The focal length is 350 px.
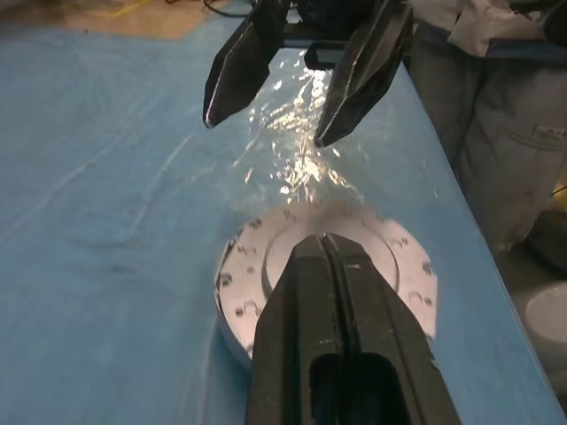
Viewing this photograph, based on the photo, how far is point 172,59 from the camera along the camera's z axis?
456 millimetres

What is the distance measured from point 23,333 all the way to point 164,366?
7.2 centimetres

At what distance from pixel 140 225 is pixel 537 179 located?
2.033 feet

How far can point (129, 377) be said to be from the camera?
154mm

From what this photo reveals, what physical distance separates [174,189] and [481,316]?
0.21 metres

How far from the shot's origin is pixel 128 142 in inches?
11.83

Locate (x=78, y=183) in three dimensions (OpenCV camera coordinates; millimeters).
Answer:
(-150, -25, 254)

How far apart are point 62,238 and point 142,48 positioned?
0.38 m

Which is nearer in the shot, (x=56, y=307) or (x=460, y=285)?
(x=56, y=307)

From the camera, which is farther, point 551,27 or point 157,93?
point 157,93

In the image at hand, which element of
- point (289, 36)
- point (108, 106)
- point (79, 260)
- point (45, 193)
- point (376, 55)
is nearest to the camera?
point (376, 55)

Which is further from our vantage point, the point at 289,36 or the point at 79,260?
the point at 79,260

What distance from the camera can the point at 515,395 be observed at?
158 mm

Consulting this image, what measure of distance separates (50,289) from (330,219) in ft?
0.50

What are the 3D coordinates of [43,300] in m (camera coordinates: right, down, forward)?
(-0.124, 0.043, 0.180)

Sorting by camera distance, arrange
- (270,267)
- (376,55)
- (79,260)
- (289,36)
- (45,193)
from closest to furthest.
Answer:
(376,55), (270,267), (289,36), (79,260), (45,193)

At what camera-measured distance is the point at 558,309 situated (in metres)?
0.30

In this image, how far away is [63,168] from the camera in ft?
0.88

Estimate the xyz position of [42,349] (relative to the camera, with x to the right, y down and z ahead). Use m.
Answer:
(-0.111, 0.061, 0.161)

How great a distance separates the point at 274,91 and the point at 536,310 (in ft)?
1.10

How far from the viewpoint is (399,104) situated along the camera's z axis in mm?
388

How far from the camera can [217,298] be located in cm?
14.7

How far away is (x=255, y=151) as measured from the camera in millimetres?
299
